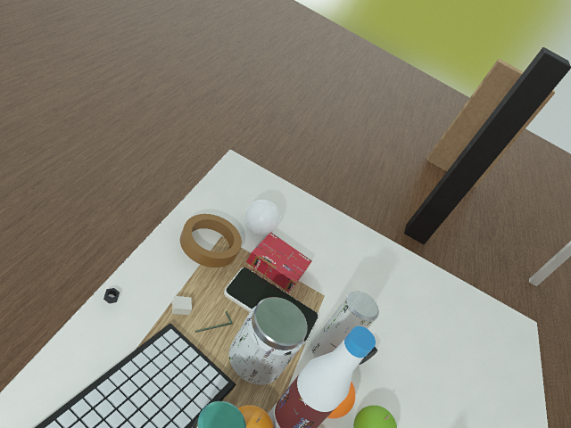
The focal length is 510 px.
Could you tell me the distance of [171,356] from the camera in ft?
2.28

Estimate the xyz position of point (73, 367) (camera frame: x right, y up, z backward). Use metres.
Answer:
(-0.271, -0.197, -0.650)

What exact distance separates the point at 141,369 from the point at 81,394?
7.9 centimetres

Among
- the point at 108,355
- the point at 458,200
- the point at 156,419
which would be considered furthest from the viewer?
the point at 458,200

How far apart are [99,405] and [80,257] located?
1346 millimetres

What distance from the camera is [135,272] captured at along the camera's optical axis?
792mm

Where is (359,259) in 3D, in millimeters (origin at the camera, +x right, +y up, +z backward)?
(151, -91, -1029)

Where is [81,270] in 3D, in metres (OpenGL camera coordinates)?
(-0.726, -0.202, -1.812)

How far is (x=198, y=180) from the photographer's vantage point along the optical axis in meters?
2.41

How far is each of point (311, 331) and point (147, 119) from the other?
202.8 centimetres

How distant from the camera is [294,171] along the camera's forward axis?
2.78m

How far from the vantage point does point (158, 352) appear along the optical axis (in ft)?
2.27

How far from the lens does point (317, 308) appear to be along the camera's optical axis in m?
0.89

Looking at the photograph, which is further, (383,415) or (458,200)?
(458,200)

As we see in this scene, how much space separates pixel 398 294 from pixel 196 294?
41.0 centimetres

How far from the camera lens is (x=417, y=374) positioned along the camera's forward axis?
2.846 feet

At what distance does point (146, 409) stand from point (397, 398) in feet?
1.32

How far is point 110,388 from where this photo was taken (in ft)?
2.07

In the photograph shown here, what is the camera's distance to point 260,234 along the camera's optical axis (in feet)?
3.10

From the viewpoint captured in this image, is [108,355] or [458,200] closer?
[108,355]

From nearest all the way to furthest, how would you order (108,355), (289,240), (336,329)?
(108,355) < (336,329) < (289,240)

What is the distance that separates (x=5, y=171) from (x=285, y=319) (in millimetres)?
1730

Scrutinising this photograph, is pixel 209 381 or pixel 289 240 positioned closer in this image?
pixel 209 381
